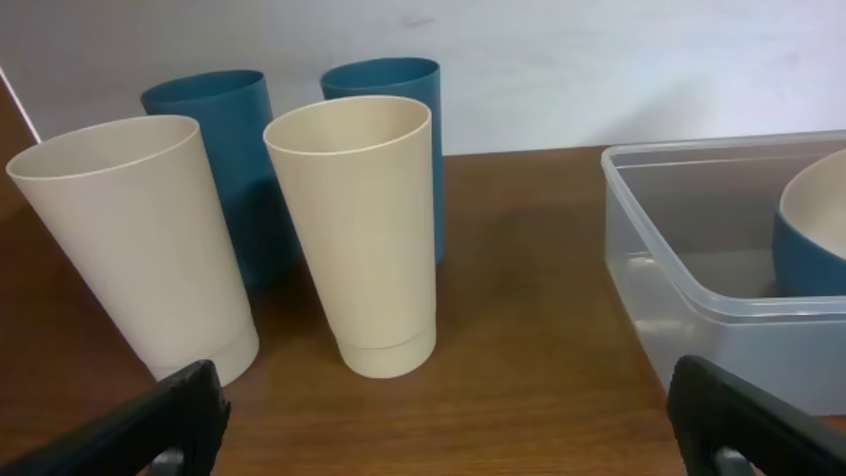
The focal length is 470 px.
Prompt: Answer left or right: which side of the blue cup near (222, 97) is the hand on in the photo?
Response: Right

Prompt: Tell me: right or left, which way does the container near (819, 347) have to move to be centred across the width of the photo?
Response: Left

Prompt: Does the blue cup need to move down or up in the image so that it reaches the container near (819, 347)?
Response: Down

